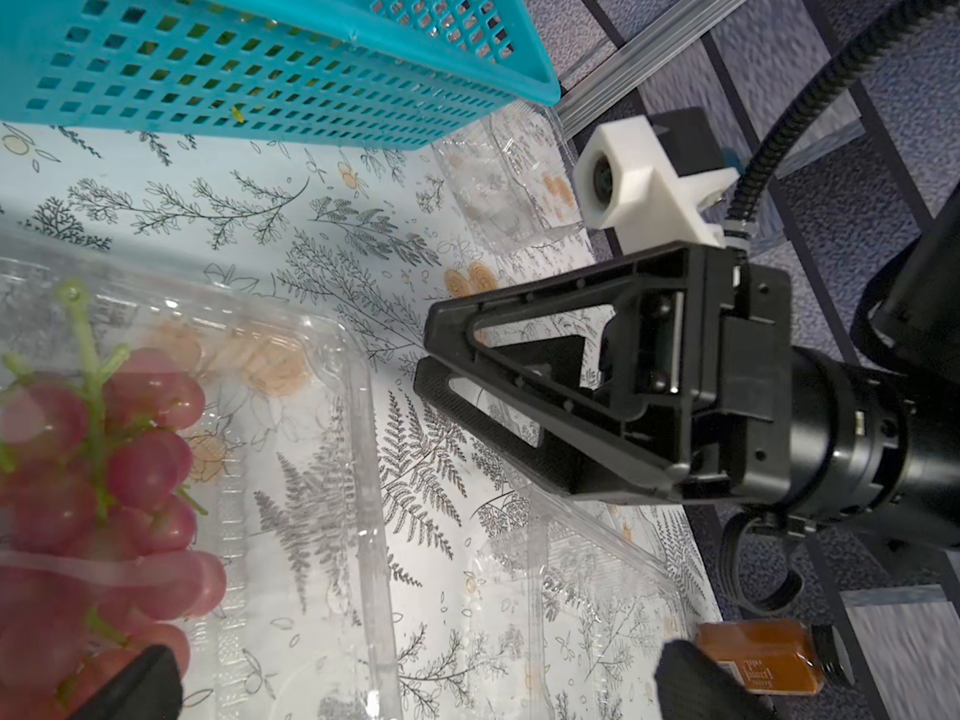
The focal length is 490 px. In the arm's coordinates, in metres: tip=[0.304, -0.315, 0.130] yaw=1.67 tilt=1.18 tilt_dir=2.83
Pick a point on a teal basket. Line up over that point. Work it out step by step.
Teal basket: pixel (172, 40)
Where the gripper would land: (177, 679)
Offset right in the image ≈ -0.072 m
Offset up in the image ≈ 0.168 m
Image right, in the arm's axes = (cos(yaw), sin(yaw)) = (cos(1.67), sin(1.67)) = (-0.099, 0.995)
Image up, in the arm's axes = (-sin(yaw), cos(yaw)) = (-0.995, -0.099)
Move = offset right × image right + offset up × image up = -0.072 × (-0.099, 0.995) + 0.168 × (-0.995, -0.099) = (-0.160, -0.088) m
New position = tip + move = (0.304, -0.315) + (-0.160, -0.088) = (0.144, -0.403) m
Distance to move = √((-0.160)² + (-0.088)²) = 0.183 m
Lined up before moving (within 0.02 m)? 0.183 ≥ 0.02, so no
